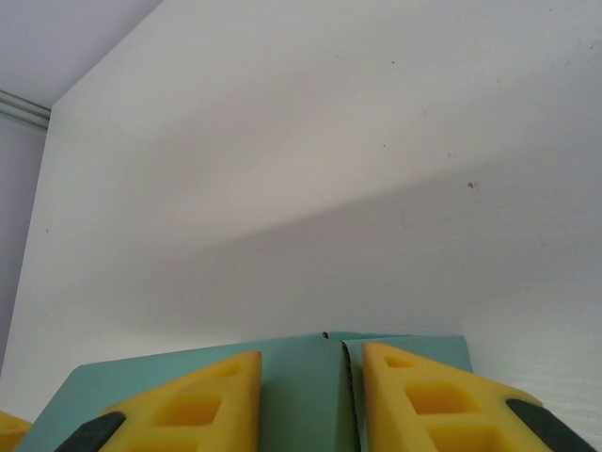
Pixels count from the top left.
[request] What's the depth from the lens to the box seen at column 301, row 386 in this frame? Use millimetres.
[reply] Estimated at 89 mm.
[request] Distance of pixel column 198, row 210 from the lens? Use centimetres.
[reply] Pixel column 198, row 210 sits about 31.1 cm away.
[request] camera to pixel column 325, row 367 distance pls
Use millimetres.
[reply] It's roughly 89 mm from the lens.
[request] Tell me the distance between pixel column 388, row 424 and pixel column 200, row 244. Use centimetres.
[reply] I get 25.5 cm.
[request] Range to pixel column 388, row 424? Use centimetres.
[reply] 6.5 cm or so.
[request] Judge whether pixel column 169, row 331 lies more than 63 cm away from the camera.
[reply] no
